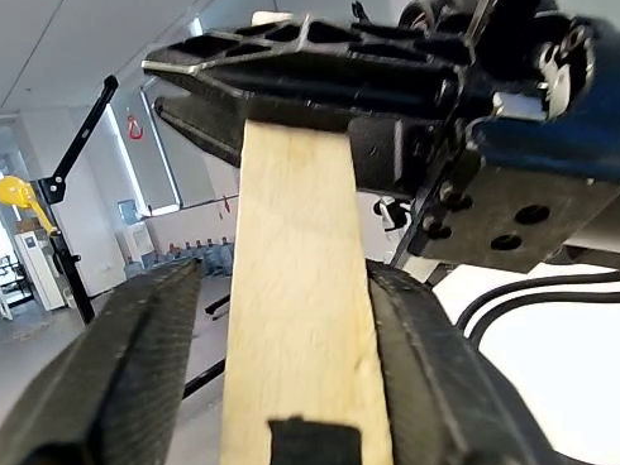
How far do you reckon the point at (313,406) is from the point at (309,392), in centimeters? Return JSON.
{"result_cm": 0.3}
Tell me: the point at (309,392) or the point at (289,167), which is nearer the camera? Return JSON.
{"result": "point at (309,392)"}
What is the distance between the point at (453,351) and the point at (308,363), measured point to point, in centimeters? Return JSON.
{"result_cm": 2.8}
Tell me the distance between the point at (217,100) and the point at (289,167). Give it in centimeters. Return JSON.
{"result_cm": 3.0}
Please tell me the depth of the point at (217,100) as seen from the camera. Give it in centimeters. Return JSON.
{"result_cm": 10.9}
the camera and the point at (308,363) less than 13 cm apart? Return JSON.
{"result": true}
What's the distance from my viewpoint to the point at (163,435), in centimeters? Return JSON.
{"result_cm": 7.0}
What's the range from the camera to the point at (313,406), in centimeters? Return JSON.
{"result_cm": 7.3}
